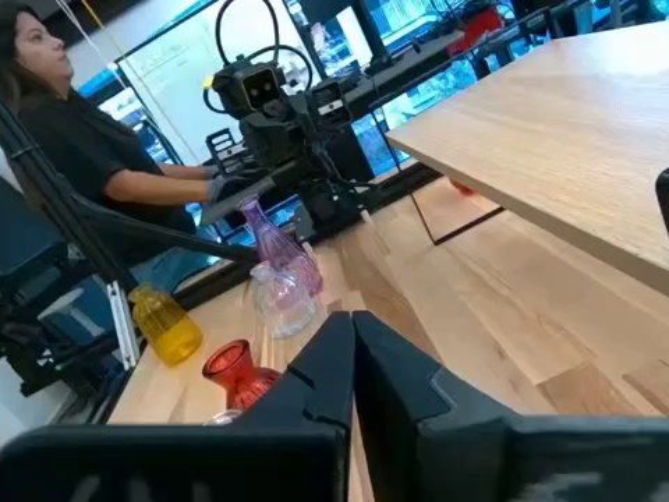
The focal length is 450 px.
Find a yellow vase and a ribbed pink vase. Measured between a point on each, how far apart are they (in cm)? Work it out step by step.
Yellow vase: pixel (172, 333), depth ≈ 60.9 cm
Ribbed pink vase: pixel (280, 251), depth ≈ 55.7 cm
Difference across the image ≈ 18.7 cm
Depth difference = 60.9 − 55.7 = 5.2 cm
Straight-line distance = √(difference across the image² + depth difference²) = √(18.7² + 5.2²) = 19.4 cm
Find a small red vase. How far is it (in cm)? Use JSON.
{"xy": [247, 381], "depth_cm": 31.1}
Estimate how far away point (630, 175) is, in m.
0.179
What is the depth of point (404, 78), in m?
1.075
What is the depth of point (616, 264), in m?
0.150
